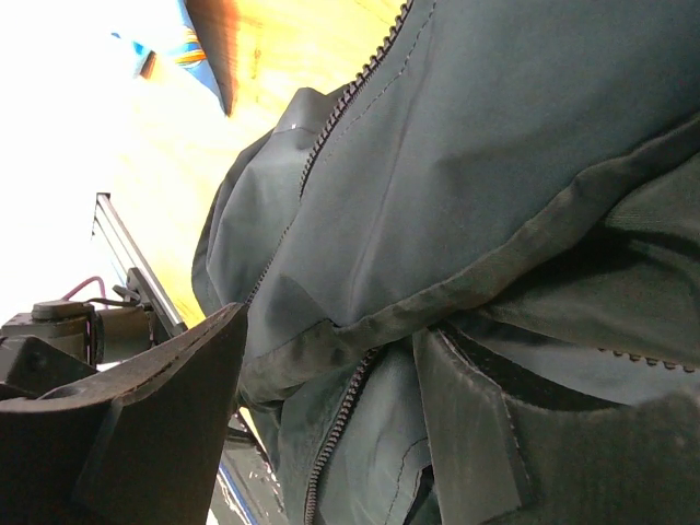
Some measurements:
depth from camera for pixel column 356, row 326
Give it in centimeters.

~12.9 cm

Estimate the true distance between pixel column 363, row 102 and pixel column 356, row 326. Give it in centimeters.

~6.6 cm

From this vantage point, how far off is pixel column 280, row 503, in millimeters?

~346 mm

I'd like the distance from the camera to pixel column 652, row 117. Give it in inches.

~3.0 in

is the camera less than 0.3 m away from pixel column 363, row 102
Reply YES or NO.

YES

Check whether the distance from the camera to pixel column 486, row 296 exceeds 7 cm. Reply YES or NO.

YES

